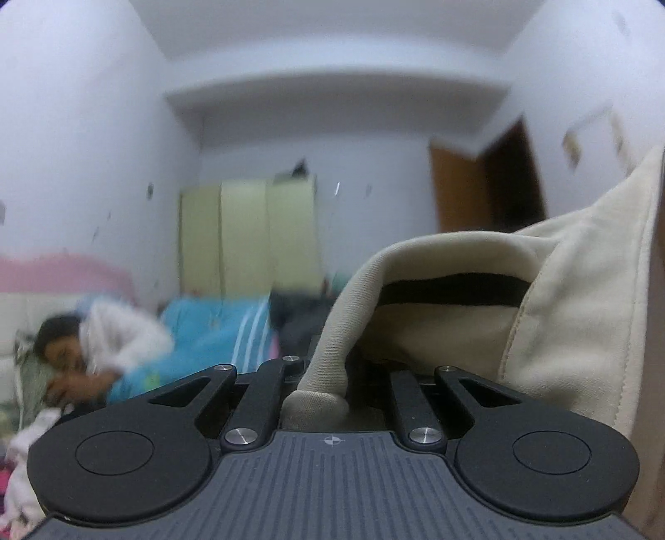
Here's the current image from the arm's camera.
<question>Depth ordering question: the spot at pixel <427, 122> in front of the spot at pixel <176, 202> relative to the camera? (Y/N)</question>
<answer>N</answer>
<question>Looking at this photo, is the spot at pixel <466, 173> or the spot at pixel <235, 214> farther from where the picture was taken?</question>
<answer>The spot at pixel <466, 173> is the farther one.</answer>
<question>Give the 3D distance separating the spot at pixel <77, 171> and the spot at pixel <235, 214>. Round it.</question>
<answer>~1.2 m</answer>
